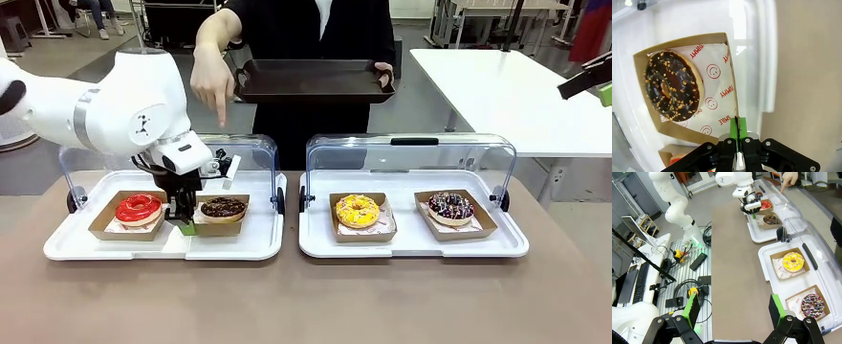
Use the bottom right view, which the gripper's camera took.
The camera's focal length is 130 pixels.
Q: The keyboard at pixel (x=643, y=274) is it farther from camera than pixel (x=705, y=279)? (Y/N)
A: Y
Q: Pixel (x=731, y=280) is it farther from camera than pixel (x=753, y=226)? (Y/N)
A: N
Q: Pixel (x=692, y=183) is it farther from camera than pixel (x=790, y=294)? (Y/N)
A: Y
